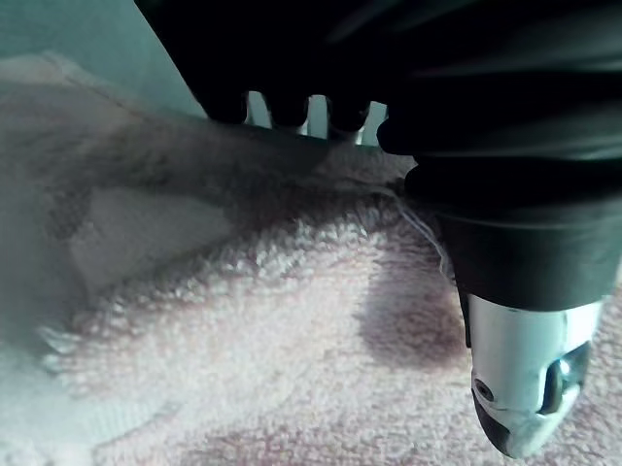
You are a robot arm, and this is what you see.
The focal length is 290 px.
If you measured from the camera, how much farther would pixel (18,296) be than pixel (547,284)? Approximately 47 mm.
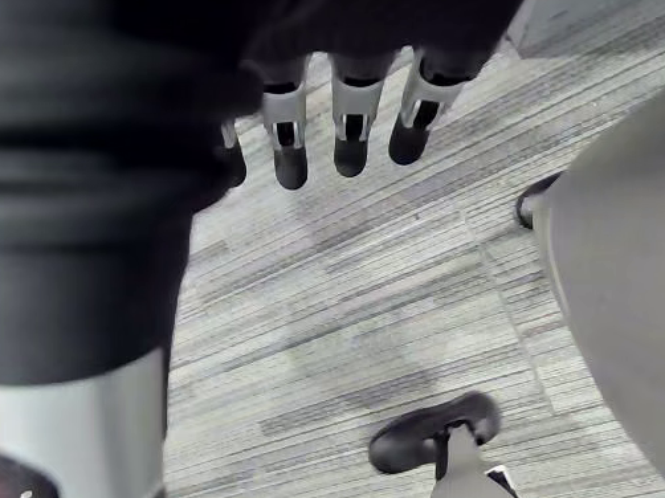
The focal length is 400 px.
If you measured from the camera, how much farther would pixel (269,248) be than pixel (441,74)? Approximately 588 mm.
